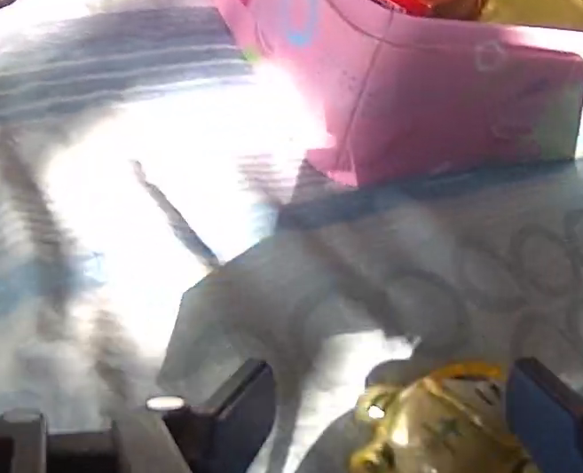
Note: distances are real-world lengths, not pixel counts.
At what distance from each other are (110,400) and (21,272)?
4.7cm

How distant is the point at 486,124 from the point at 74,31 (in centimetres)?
17.9

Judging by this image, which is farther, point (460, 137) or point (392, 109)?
point (460, 137)

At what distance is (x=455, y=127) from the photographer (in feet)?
0.779

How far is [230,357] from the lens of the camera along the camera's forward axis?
179 mm

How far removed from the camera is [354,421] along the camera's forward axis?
0.174m

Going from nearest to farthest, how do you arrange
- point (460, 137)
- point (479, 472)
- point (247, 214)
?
1. point (479, 472)
2. point (247, 214)
3. point (460, 137)

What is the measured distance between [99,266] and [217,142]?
0.073 m

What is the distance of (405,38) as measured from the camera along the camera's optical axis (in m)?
0.199

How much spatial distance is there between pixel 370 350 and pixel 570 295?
0.086 m

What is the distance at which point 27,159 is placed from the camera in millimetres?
210

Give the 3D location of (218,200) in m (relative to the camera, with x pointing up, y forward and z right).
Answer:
(0.012, 0.219, -0.024)

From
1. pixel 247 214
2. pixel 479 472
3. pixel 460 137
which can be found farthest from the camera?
pixel 460 137

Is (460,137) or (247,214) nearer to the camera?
(247,214)

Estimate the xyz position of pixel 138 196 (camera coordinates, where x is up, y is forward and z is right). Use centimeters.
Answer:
(1.3, 21.2, -5.0)

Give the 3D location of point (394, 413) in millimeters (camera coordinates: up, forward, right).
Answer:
(-44, 156, 24)

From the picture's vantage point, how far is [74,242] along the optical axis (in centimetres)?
19.2

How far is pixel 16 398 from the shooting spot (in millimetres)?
155

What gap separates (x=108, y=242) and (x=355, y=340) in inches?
3.13

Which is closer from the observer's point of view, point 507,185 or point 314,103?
point 314,103

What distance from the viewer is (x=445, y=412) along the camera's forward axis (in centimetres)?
15.2

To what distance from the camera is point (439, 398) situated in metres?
0.155

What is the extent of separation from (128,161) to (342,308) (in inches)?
3.47
